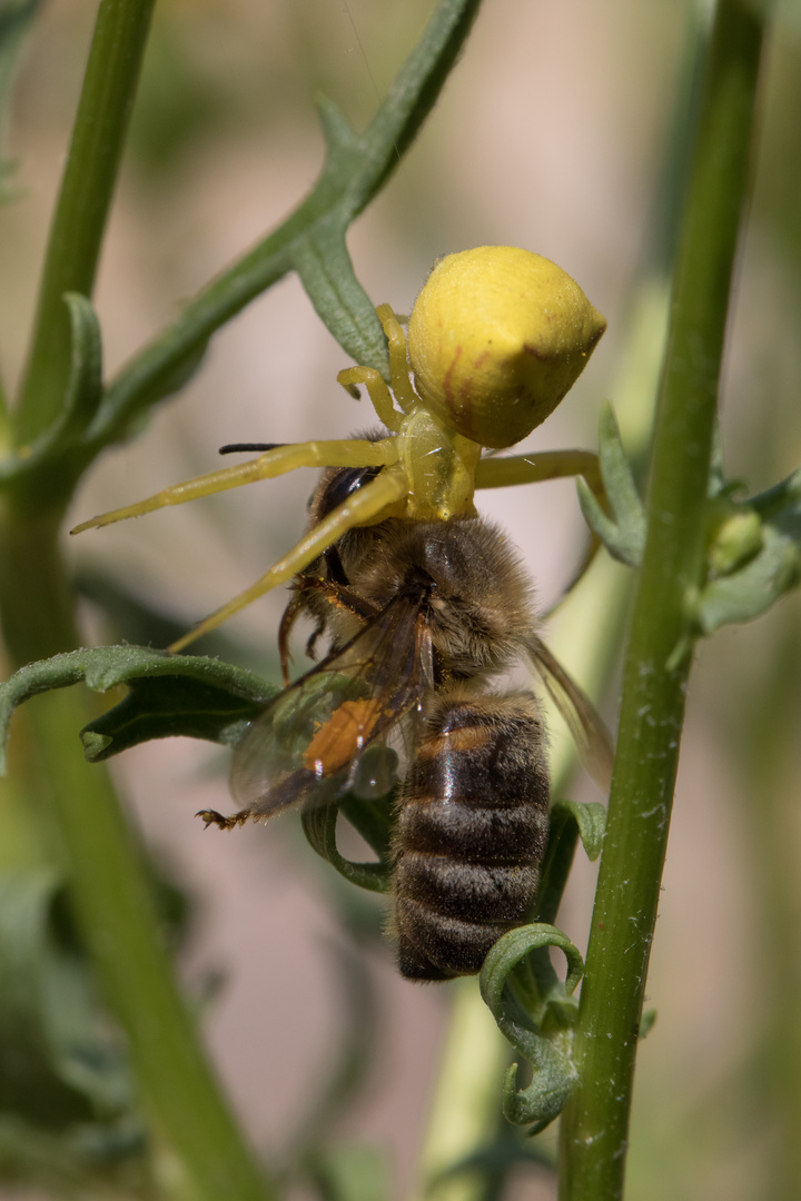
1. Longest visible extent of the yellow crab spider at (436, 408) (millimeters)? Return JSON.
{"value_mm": 14}
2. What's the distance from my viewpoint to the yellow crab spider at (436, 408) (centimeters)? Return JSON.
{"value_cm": 5.0}
